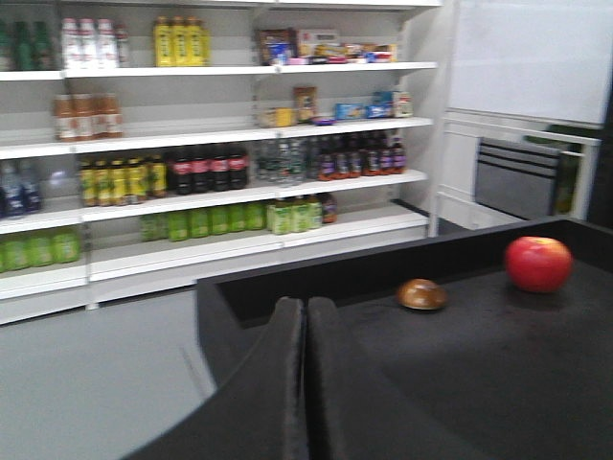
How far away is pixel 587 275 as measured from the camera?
838mm

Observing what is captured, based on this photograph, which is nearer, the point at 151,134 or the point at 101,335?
the point at 101,335

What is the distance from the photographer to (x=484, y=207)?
2.127m

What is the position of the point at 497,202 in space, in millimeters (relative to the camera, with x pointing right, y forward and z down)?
(835, 2041, -53)

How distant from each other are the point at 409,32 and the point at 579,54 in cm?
146.4

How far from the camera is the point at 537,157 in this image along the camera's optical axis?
1.803 m

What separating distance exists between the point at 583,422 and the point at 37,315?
2.132 metres

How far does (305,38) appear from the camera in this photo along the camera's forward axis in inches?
99.38

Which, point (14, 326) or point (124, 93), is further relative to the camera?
point (124, 93)

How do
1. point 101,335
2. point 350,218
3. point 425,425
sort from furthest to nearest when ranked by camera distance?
point 350,218
point 101,335
point 425,425

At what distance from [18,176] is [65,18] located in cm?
72.9

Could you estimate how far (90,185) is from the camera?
2164 millimetres

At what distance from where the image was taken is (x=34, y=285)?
6.689 feet

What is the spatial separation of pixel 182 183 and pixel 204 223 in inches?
10.48

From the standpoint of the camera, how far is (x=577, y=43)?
63.37 inches

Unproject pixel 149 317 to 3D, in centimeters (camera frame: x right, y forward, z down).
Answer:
(-66.4, 206.9, 44.6)

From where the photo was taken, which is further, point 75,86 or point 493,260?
point 75,86

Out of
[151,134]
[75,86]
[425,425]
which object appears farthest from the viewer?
[151,134]

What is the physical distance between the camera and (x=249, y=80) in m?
2.536

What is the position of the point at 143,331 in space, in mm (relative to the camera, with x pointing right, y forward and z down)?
(-659, 1969, 479)

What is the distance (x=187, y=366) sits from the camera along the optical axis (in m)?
1.739

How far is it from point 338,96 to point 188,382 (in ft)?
5.941

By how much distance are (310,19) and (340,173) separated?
84.0 centimetres
